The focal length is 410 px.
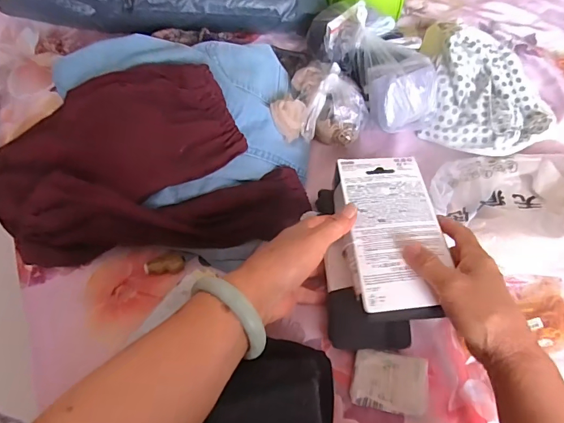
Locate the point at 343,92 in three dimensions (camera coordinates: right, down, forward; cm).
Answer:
(7.9, -15.2, 52.5)

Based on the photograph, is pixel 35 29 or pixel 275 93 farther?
pixel 35 29

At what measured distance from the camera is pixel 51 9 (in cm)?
57.2

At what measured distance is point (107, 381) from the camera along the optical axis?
0.806 feet

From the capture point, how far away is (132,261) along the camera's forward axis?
46.7 centimetres

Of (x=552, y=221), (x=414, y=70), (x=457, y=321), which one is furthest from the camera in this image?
(x=414, y=70)

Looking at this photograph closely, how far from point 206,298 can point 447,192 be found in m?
0.330

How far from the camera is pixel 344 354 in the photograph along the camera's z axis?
16.87 inches

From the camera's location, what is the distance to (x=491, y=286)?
0.344 metres

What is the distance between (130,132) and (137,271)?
0.154 m

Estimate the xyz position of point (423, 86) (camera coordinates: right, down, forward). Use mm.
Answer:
(178, -156, 510)

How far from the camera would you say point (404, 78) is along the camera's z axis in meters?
0.499

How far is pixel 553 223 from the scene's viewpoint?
44.9 centimetres

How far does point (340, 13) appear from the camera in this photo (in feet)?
1.844

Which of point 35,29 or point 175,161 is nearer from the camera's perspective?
point 175,161

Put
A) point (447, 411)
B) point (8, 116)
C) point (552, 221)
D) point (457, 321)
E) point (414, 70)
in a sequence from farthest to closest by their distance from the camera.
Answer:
point (8, 116) > point (414, 70) > point (552, 221) > point (447, 411) > point (457, 321)

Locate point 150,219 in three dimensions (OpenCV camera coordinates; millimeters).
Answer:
(-137, 9, 437)

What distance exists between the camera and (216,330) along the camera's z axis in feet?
0.960

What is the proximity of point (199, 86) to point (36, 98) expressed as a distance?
253 mm

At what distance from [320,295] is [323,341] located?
0.156 feet

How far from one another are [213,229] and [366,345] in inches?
7.97

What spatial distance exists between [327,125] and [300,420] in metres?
0.355

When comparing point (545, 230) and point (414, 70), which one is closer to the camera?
point (545, 230)
